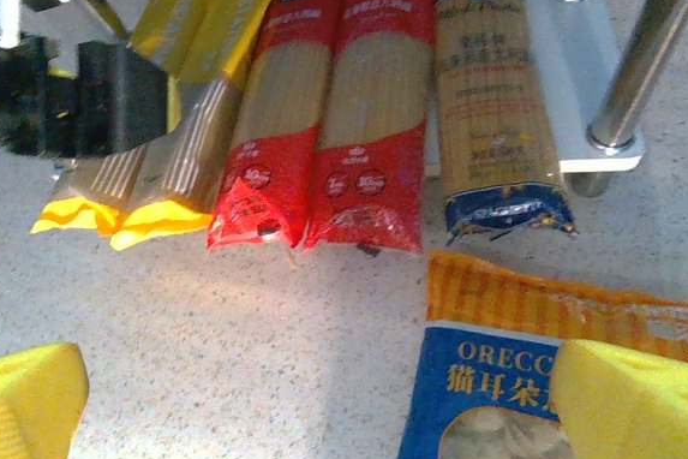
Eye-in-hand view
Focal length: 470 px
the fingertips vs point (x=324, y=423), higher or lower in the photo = higher
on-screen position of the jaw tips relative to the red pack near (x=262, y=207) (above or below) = below
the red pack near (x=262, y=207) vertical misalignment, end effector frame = 8.4 cm down
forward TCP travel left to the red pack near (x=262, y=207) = 22.3 cm
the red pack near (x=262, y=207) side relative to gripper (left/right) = left
